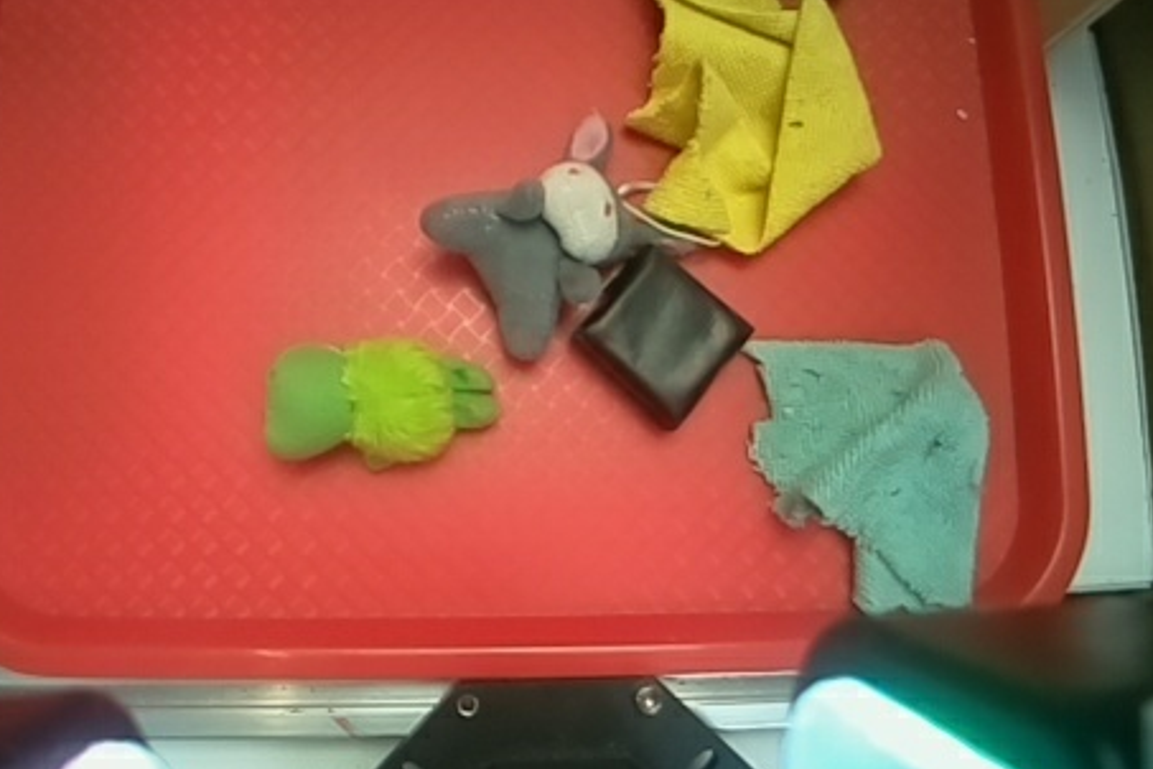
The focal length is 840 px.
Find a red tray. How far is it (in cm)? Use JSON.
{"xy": [176, 75], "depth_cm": 31.1}
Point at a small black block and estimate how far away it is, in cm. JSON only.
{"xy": [663, 334], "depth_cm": 28.0}
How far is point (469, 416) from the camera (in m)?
0.289
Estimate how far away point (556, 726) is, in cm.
28.1
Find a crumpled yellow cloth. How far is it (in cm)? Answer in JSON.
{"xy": [759, 75], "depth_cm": 28.9}
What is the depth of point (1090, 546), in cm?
30.1
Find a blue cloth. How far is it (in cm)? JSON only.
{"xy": [876, 457], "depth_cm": 28.1}
